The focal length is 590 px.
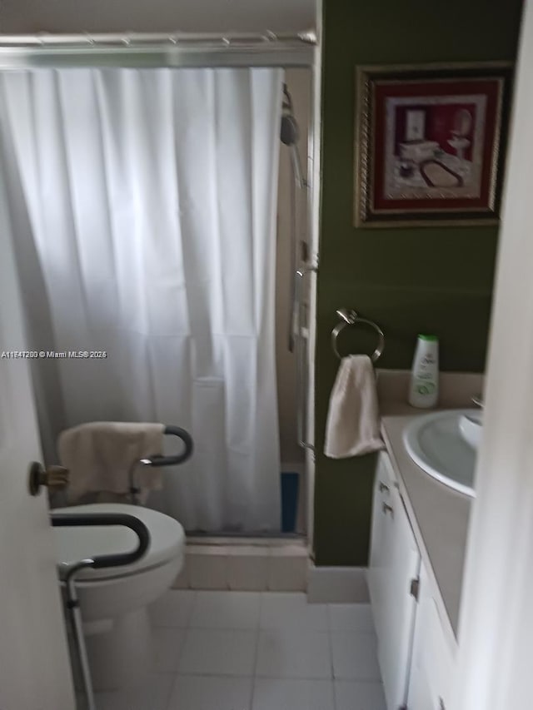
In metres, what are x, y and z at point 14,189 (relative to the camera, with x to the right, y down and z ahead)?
(-0.82, -0.54, 1.92)

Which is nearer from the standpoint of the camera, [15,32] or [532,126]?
[532,126]

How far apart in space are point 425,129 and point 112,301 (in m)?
1.14

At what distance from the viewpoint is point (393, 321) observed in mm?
1790

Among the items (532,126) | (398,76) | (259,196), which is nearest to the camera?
(532,126)

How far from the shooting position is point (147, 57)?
1692mm

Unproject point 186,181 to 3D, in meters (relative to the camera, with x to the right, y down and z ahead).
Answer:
(-0.26, -0.55, 1.88)

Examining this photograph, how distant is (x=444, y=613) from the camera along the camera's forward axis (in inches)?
36.8

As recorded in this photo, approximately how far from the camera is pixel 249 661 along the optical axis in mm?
1864

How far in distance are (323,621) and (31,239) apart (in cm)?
164

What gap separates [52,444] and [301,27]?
1.81 m

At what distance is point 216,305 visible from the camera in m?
2.01

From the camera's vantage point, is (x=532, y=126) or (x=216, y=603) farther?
(x=216, y=603)

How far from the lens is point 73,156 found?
6.15 feet

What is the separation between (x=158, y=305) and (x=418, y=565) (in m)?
1.21

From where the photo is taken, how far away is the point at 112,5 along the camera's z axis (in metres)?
2.16

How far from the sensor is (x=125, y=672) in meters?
1.79

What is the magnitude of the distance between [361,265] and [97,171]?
0.89 metres

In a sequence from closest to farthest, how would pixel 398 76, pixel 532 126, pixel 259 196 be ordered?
pixel 532 126 → pixel 398 76 → pixel 259 196

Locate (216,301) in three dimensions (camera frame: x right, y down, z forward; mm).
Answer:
(-169, -181, 2008)

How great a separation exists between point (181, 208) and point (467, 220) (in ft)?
2.88

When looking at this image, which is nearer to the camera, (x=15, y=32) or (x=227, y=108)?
(x=227, y=108)

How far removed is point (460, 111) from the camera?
160 cm
